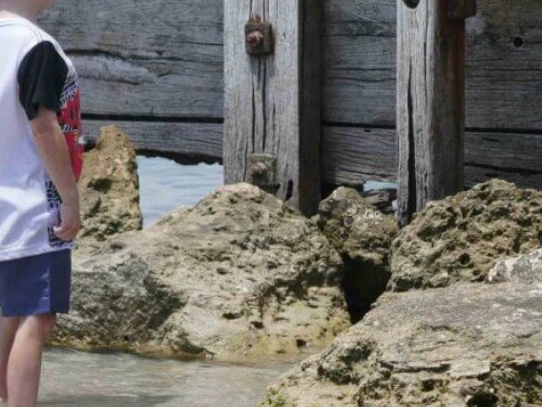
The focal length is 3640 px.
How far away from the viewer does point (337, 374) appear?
8.91m

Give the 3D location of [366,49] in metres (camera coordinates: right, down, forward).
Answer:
(0.36, -0.58, 13.70)

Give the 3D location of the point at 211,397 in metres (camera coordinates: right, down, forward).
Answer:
(-0.16, 0.54, 10.06)

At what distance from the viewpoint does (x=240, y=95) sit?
537 inches

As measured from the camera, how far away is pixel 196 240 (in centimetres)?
1217

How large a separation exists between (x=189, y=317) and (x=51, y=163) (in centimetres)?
243

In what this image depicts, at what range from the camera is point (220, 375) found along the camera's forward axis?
1077cm

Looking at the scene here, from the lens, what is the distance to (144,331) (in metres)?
11.8

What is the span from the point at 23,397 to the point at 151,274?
2.32m

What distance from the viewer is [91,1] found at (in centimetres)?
1475

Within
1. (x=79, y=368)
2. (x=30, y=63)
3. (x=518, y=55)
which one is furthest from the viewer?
(x=518, y=55)

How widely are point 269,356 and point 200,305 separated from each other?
42 cm

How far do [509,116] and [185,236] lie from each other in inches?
68.8

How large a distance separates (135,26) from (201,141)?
1.82 feet

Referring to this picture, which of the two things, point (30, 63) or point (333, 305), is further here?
point (333, 305)

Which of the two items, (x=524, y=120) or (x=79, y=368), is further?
(x=524, y=120)

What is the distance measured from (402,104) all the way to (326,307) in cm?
96

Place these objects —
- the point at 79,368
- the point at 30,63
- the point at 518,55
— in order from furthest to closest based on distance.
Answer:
the point at 518,55
the point at 79,368
the point at 30,63

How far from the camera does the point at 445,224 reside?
11.9 metres

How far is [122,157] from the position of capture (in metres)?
13.7

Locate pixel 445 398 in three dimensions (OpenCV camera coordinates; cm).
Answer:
(39, 44, 820)

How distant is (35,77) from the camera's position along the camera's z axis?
9.24m

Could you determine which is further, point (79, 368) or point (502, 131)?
point (502, 131)
